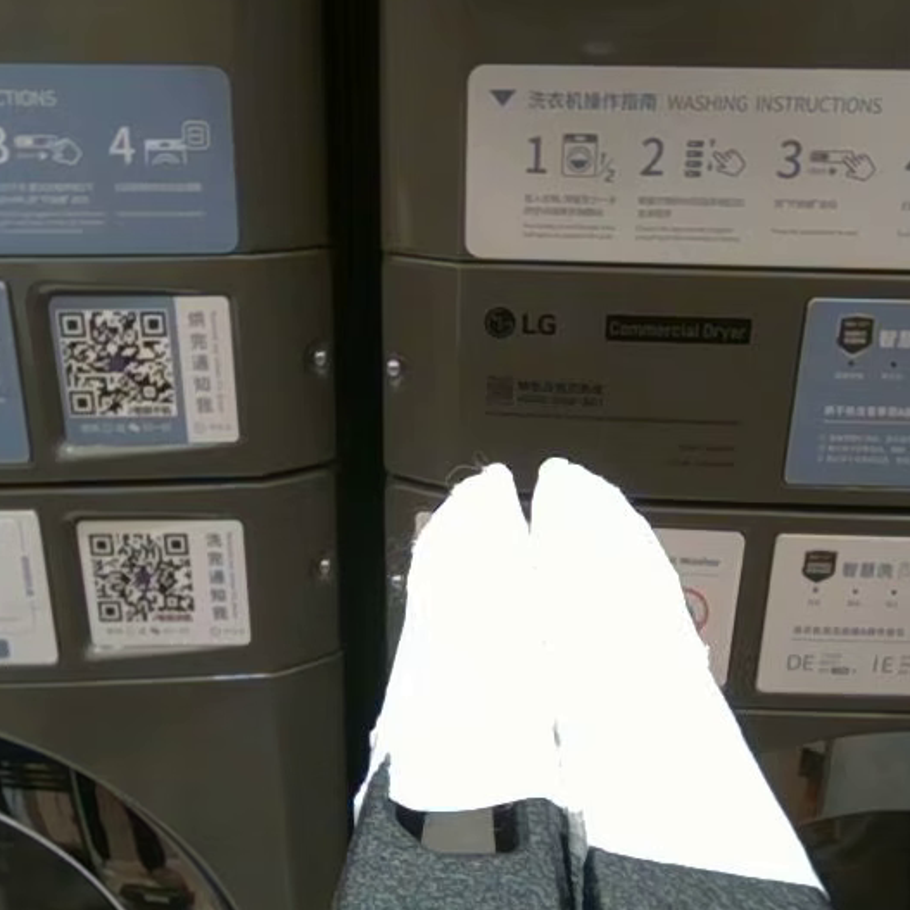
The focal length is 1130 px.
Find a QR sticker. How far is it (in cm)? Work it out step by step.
Location: (164, 567)
Endpoints: (85, 587), (245, 581)
Size in pixels = √((245 − 85)² + (587 − 581)²) = 160 px
Real size ≈ 9.8 cm
Distance = focal length × real size / size in pixels = 1130 × 9.8 / 160 = 69.2 cm
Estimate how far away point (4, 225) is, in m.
0.599
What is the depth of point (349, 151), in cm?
62.7
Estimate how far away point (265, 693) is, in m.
0.731
